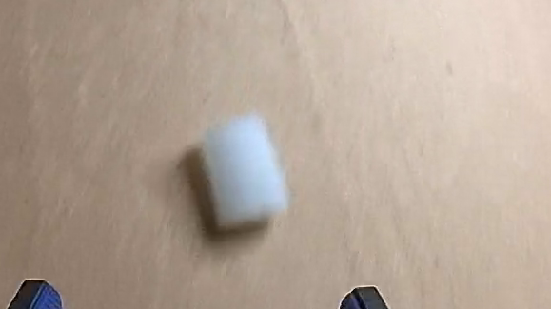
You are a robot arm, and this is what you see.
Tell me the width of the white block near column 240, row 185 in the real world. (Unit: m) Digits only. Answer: 0.022
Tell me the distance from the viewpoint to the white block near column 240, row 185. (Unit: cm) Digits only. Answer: 16.4
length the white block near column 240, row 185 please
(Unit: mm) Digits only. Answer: 31
